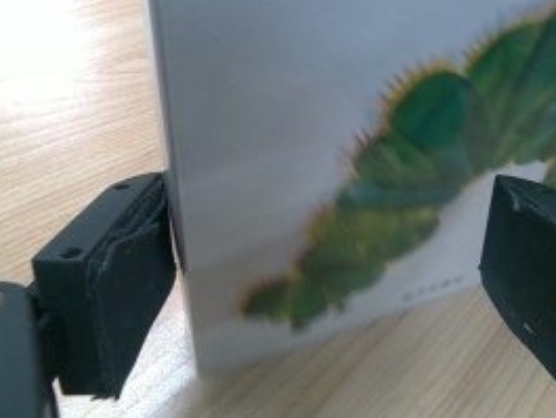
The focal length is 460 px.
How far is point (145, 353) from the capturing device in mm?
142

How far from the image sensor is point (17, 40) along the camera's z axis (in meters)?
0.23

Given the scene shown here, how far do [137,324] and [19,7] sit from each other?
0.782 feet

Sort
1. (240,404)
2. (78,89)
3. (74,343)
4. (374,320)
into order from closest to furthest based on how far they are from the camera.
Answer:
(74,343) < (240,404) < (374,320) < (78,89)

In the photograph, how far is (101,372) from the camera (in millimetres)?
75

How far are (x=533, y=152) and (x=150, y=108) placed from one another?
6.44 inches

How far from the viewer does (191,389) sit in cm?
13.7

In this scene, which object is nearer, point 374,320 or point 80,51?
point 374,320

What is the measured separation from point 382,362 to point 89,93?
6.77 inches

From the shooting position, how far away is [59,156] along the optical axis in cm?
18.7

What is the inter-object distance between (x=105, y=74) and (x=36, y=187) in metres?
0.07

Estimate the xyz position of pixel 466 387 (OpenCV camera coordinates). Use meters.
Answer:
(0.061, 0.058, 0.144)

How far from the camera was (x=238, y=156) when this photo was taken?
0.243ft

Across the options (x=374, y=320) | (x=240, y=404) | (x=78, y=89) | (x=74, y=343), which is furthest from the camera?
(x=78, y=89)

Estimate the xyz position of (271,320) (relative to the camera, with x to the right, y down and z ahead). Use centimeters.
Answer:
(-0.2, 3.2, 13.1)

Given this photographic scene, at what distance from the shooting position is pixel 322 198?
0.09m

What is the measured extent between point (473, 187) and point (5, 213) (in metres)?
0.16

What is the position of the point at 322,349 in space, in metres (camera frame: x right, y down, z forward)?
(0.014, 0.046, 0.148)

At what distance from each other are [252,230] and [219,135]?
23 millimetres

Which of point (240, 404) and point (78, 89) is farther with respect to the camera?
point (78, 89)

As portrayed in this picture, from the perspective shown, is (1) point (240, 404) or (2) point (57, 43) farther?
(2) point (57, 43)

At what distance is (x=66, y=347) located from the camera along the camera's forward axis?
7.3 cm

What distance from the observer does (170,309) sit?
0.15m
